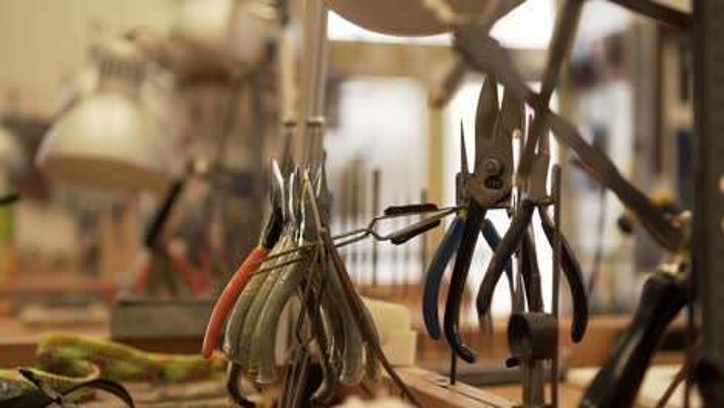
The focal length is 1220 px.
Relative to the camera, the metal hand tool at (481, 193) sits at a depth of 74.9 cm.
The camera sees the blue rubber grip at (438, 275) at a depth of 80.0 cm.
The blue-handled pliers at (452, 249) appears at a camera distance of 79.2 cm.
